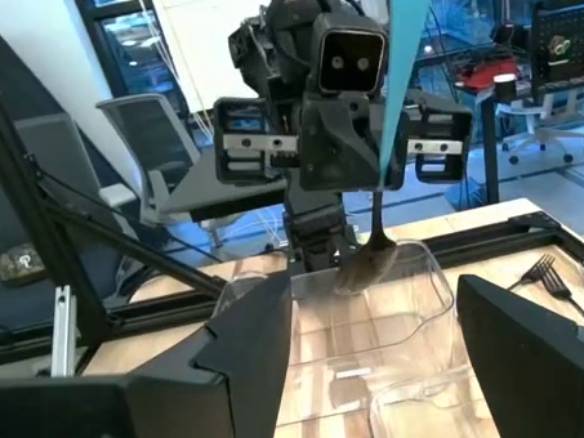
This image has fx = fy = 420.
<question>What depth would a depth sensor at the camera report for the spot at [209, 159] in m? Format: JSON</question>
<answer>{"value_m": 1.46}</answer>
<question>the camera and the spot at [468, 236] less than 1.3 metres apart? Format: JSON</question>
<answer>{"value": true}</answer>
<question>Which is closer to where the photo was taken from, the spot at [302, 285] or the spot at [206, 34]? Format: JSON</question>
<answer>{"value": "spot at [302, 285]"}</answer>
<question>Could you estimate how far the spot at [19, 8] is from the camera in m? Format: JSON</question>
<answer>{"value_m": 3.05}</answer>
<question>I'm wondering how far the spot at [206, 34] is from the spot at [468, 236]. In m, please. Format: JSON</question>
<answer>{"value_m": 2.81}</answer>
